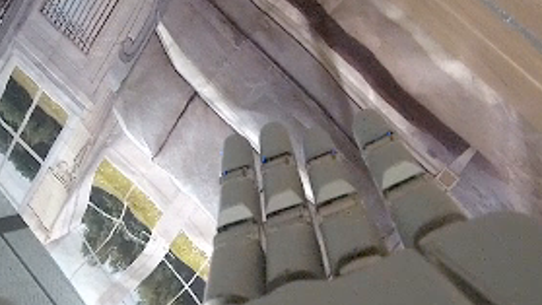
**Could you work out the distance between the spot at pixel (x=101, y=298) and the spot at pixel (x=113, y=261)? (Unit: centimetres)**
7.6 cm

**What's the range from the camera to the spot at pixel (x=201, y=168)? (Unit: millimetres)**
760 mm

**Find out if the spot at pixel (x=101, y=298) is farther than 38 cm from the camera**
yes

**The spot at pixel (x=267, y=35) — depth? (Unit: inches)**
28.6 in

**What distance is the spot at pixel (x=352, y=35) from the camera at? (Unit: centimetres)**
71.6 cm

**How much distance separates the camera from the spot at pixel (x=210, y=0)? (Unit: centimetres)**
74.6 cm

